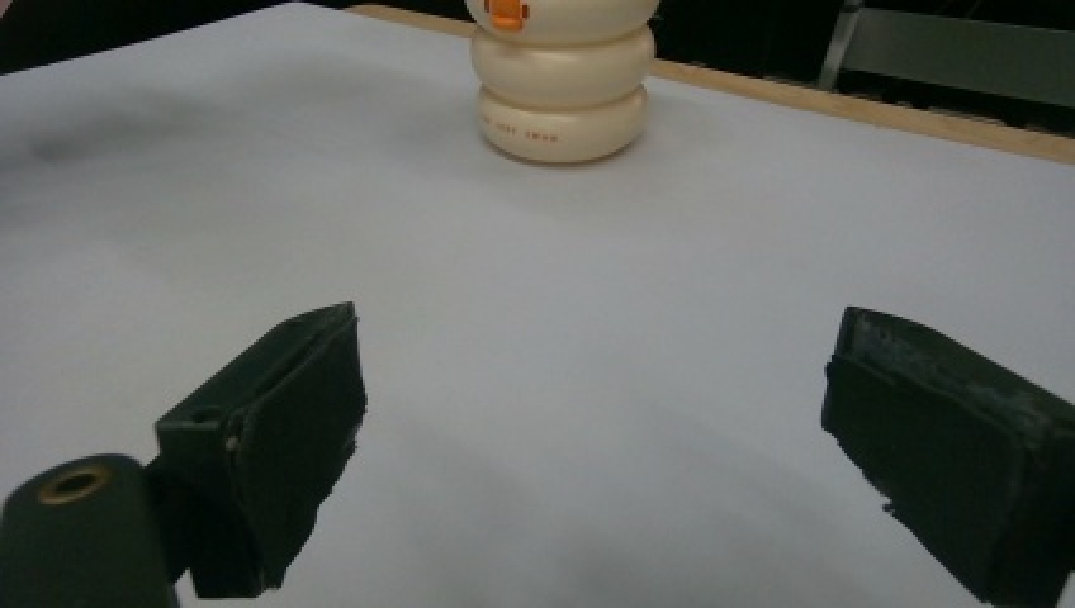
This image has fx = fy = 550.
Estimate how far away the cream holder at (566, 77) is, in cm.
29.5
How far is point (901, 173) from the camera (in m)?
0.30
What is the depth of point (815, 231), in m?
0.26
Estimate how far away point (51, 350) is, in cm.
21.1
